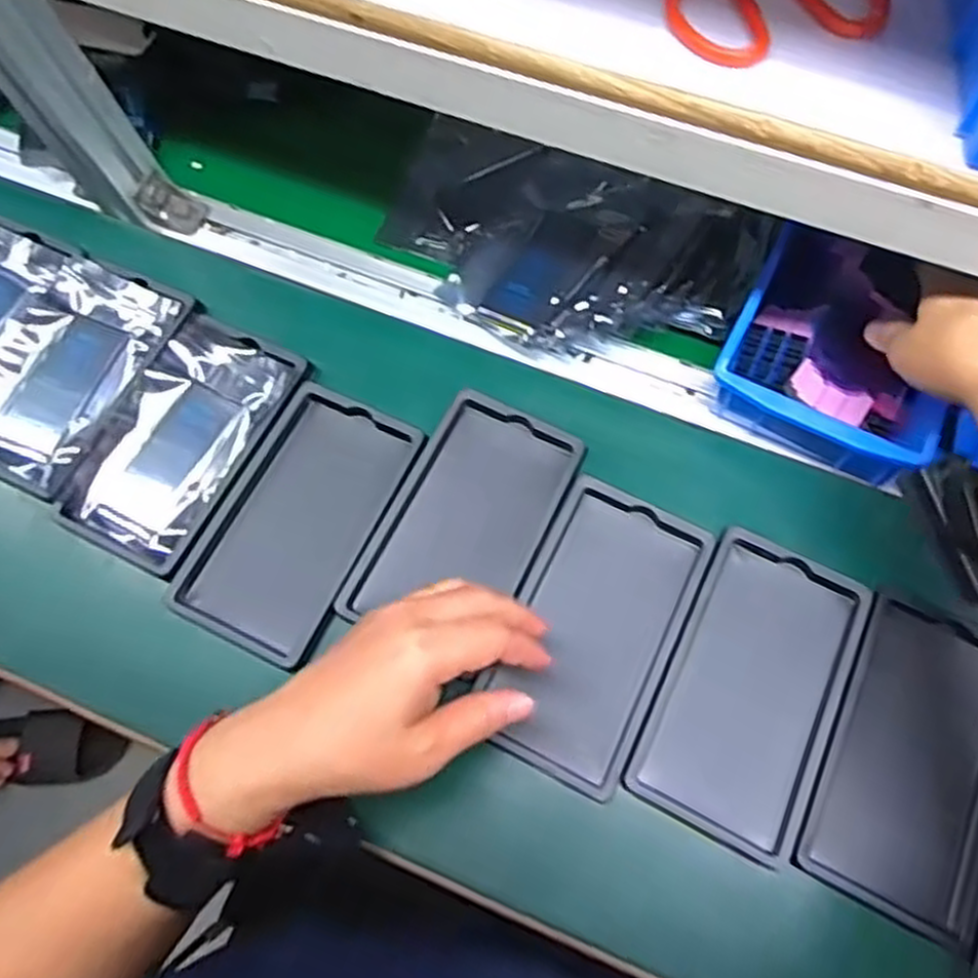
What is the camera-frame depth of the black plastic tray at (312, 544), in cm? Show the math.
Edges: (366, 408), (231, 639)
True span parallel to the image plane ~ 16.6 cm
Span in pixels = sqrt((366 - 231)**2 + (639 - 408)**2) = 268 px
Focal length ~ 780 px
Distance from the camera = focal length * true span / span in pixels = 780 * 16.6 / 268 = 48.3 cm
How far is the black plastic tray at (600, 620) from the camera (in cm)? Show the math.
Edges: (651, 505), (536, 766)
True span parallel to the image plane ~ 16.6 cm
Span in pixels = sqrt((651 - 536)**2 + (766 - 505)**2) = 285 px
Distance from the camera = focal length * true span / span in pixels = 780 * 16.6 / 285 = 45.4 cm
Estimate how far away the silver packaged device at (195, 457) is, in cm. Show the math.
Edges: (247, 336), (105, 546)
True span parallel to the image plane ~ 16.5 cm
Span in pixels = sqrt((247 - 105)**2 + (546 - 336)**2) = 254 px
Distance from the camera = focal length * true span / span in pixels = 780 * 16.5 / 254 = 50.7 cm
